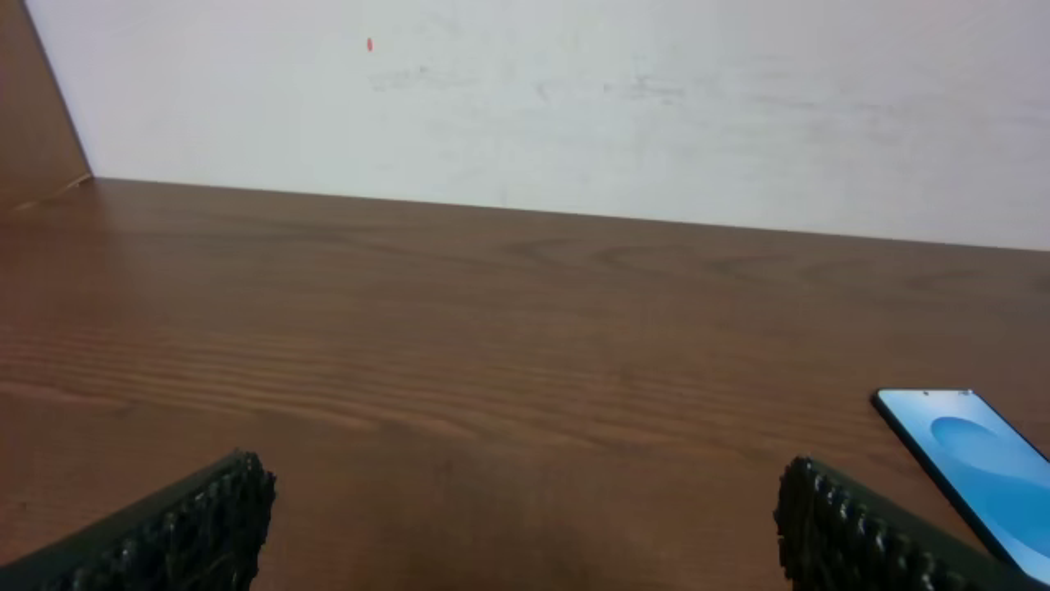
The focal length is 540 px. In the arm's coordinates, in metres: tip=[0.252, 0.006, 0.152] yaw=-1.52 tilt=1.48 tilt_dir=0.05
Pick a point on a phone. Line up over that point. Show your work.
Phone: pixel (986, 467)
Spot straight below the gripper: below the picture
Error right in the picture ~ 0.280 m
Error up in the picture ~ 0.151 m
Picture right, in the arm's axes = (cos(yaw), sin(yaw)) = (cos(-1.52), sin(-1.52)) = (0.051, -0.999)
Picture up, in the arm's axes = (-sin(yaw), cos(yaw)) = (0.999, 0.051)
Move = error right * picture right + error up * picture up = 0.280 * (0.051, -0.999) + 0.151 * (0.999, 0.051) = (0.165, -0.272) m
New position = tip + move = (0.252, 0.006) + (0.165, -0.272) = (0.417, -0.266) m
Length of the move = sqrt(0.165**2 + (-0.272)**2) = 0.318 m
Lined up to begin with (within 0.02 m)? 0.318 >= 0.02, so no
